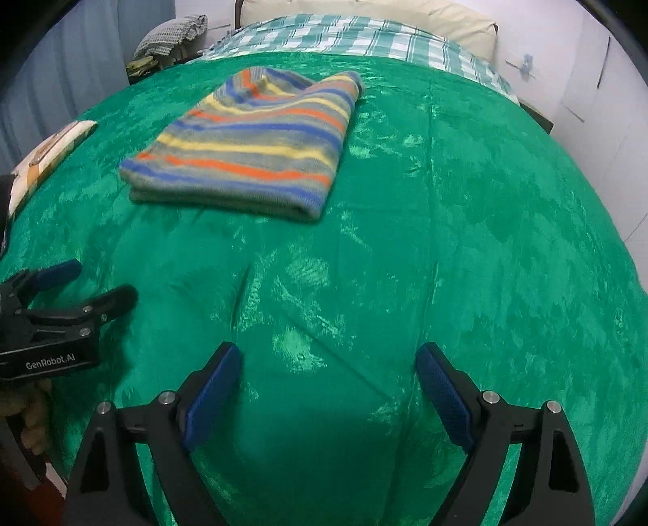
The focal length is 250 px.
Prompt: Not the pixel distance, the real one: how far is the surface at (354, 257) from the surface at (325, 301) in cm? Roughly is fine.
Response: About 3 centimeters

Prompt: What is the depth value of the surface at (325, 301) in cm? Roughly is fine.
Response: About 13 centimeters

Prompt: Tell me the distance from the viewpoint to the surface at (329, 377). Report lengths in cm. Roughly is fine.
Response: About 11 centimeters

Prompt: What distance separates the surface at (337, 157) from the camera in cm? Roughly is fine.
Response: About 19 centimeters

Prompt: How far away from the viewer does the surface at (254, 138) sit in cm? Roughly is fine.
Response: About 18 centimeters

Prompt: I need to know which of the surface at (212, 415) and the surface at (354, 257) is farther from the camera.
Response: The surface at (354, 257)

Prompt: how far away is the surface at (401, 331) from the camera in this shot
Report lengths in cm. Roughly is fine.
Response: About 12 centimeters

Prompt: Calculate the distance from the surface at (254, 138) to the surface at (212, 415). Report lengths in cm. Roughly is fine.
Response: About 20 centimeters

